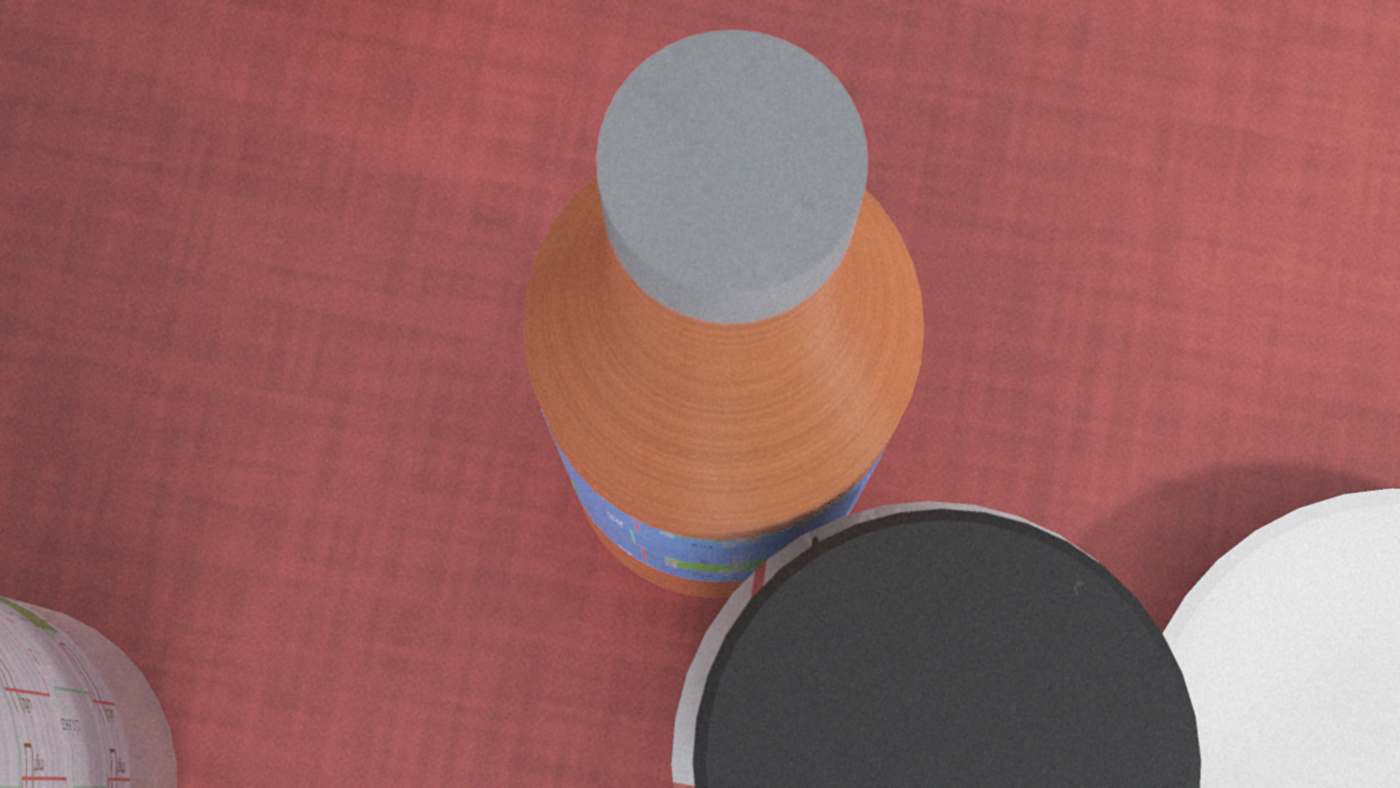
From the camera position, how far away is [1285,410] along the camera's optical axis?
0.488 metres

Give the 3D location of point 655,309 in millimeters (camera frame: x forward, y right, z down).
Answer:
(281, -5, -10)

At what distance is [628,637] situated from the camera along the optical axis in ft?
1.575

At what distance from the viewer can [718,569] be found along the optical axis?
417mm

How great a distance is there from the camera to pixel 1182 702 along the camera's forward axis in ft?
1.130

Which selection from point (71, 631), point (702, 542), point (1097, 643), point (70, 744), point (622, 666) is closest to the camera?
point (1097, 643)

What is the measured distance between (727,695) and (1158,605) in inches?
6.45

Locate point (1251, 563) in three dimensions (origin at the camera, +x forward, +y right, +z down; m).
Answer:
(0.462, 0.109, 0.033)

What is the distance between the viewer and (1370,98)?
0.499 m

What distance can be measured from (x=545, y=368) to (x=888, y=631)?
64 mm

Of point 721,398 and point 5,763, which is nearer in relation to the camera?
point 721,398

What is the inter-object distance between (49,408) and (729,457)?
21.3 centimetres

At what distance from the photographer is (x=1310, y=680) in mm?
475

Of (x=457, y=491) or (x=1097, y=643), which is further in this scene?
(x=457, y=491)

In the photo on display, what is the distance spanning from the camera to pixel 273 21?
1.646 feet

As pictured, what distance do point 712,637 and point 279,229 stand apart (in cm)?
17.4

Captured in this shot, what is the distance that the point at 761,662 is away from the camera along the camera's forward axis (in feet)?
1.133
